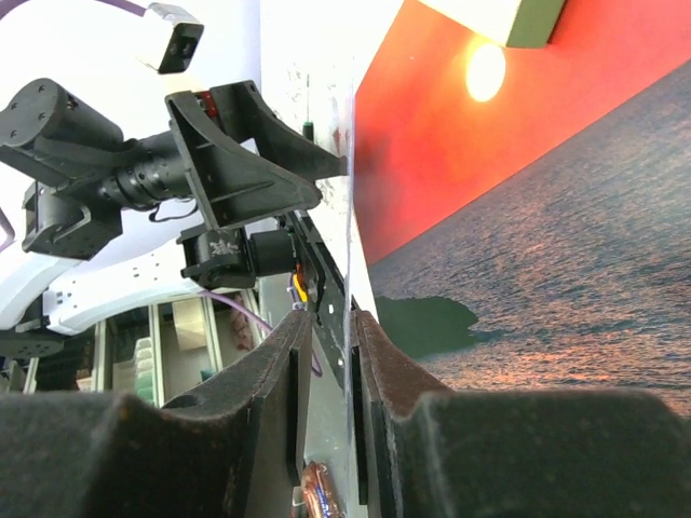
- Which is closer: point column 15, row 233, point column 485, row 217?
= point column 485, row 217
- what depth is point column 254, row 75 at
[cm]
= 70.6
- By how much does the camera's distance to point column 61, row 208 exceed its distance to point column 396, row 247 (cm)?
= 4.9
- In terms of distance from the camera, by what margin does point column 352, row 298 exceed point column 261, row 178 (cm)?
= 12.4
- Distance between point column 61, row 208 and point column 15, row 233 please
[cm]
= 7.7
- how far away is point column 261, row 178 from point column 352, row 298
[cm]
= 17.1
